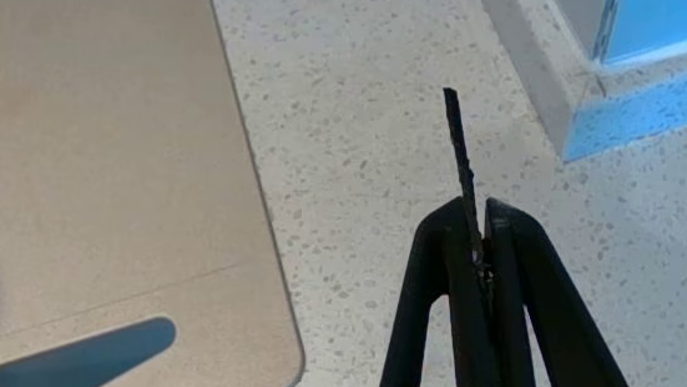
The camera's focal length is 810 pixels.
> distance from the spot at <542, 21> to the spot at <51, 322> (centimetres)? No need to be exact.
25 cm
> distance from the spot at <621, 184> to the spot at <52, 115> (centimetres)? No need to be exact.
28 cm
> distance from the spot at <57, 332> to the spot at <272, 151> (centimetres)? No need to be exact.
13 cm
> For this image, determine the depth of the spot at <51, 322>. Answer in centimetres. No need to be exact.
35 cm
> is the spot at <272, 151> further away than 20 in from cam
No
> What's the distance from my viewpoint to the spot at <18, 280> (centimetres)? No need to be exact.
36 cm
